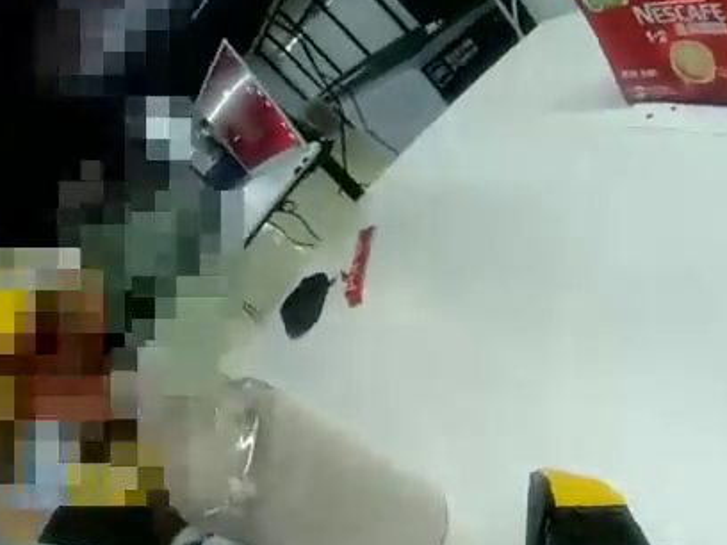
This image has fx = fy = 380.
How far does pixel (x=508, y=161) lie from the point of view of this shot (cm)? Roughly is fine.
roughly 43 centimetres

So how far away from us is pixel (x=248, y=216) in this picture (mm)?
roughly 620 millimetres

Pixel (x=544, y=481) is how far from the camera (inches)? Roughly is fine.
roughly 3 inches

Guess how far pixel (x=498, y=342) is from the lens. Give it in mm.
roughly 270 millimetres

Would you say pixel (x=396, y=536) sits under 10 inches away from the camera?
yes

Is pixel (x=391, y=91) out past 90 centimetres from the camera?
yes

